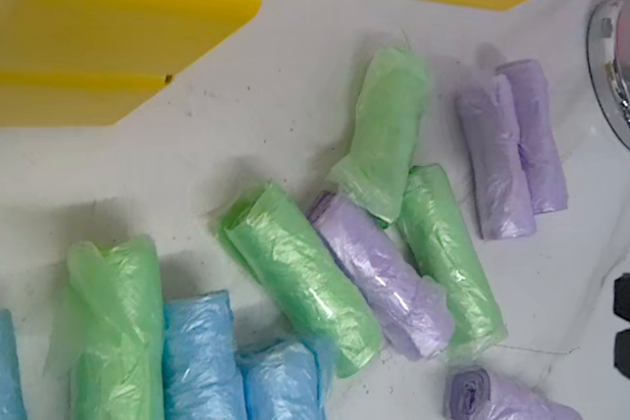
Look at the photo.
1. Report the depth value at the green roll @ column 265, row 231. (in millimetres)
329 mm
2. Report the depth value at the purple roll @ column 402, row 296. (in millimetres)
371 mm
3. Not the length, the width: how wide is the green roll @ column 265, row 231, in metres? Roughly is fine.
0.04 m
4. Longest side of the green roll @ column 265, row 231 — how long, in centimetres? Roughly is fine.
11 cm
